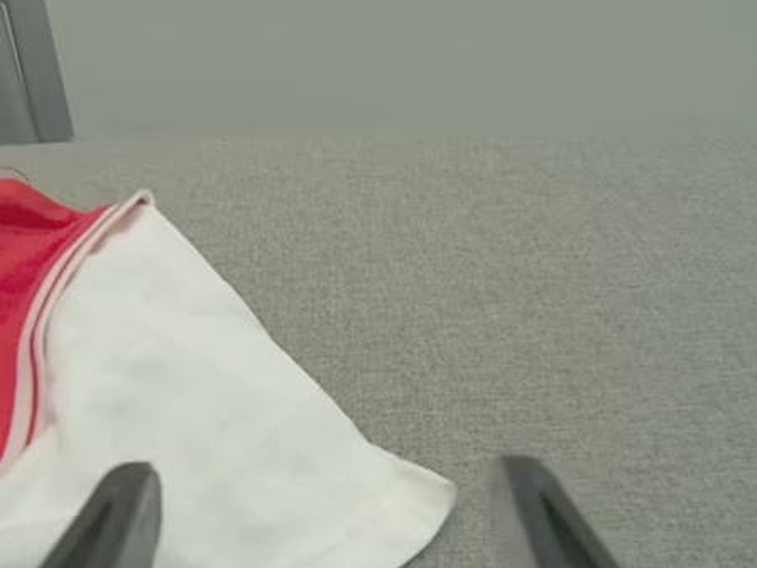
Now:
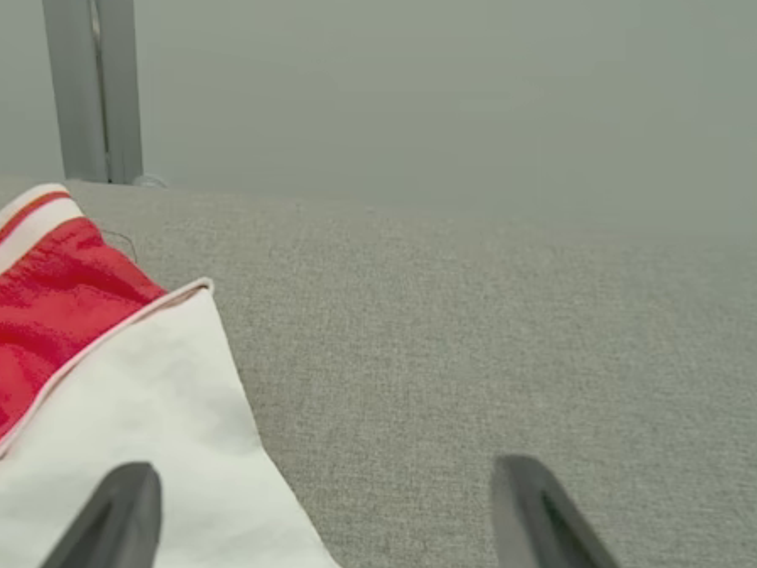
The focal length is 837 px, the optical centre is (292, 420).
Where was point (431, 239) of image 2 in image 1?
[368, 156]
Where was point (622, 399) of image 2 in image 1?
[584, 299]
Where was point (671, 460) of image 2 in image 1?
[642, 358]
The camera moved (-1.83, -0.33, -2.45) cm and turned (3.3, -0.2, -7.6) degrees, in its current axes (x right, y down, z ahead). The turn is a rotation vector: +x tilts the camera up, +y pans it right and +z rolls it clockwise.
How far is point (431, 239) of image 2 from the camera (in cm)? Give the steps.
In image 1: (368, 156)
Lens distortion: small
Corrected for the turn = (368, 156) rotated by (-3.3, 0.2, 7.6) degrees = (400, 220)
Parallax in x = 400 − 431 = -31 px
Pixels from centre = 400 − 292 = 108 px
Depth = (focal length × move right − pixels from centre × move ahead) ÷ parallax = (837 × (-1.83) − 108 × (-2.45)) ÷ (-31) = (-1531.71 − (-264.6)) ÷ (-31) = -1267.11 ÷ (-31) = 40.9 cm
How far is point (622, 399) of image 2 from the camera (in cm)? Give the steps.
In image 1: (584, 299)
Lens distortion: small
Corrected for the turn = (584, 299) rotated by (-3.3, 0.2, 7.6) degrees = (596, 387)
Parallax in x = 596 − 622 = -26 px
Pixels from centre = 596 − 292 = 304 px
Depth = (focal length × move right − pixels from centre × move ahead) ÷ parallax = (837 × (-1.83) − 304 × (-2.45)) ÷ (-26) = (-1531.71 − (-744.8)) ÷ (-26) = -786.91 ÷ (-26) = 30.3 cm
